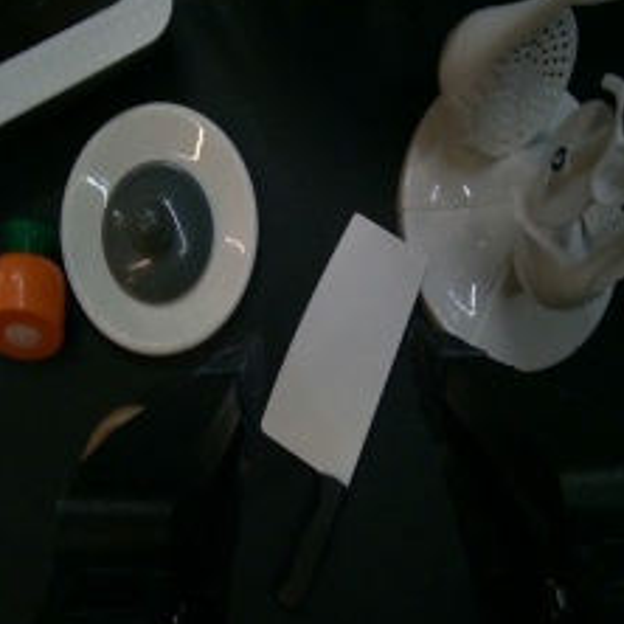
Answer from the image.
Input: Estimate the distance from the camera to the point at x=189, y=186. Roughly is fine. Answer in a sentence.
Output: It's roughly 232mm from the lens.
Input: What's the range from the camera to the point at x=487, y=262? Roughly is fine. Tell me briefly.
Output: Somewhere near 253mm.
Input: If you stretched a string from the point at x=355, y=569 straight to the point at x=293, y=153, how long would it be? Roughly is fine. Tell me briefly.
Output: Estimated: 173mm.
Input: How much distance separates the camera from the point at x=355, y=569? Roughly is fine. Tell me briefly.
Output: About 234mm.
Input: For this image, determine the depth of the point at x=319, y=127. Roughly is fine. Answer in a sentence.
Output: The point at x=319, y=127 sits about 253mm away.
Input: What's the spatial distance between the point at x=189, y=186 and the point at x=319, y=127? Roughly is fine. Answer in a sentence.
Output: I get 78mm.
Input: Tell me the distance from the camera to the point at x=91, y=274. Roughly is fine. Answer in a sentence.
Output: It's about 222mm away.
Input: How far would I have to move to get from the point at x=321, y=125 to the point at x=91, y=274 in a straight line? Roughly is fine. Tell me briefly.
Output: approx 138mm
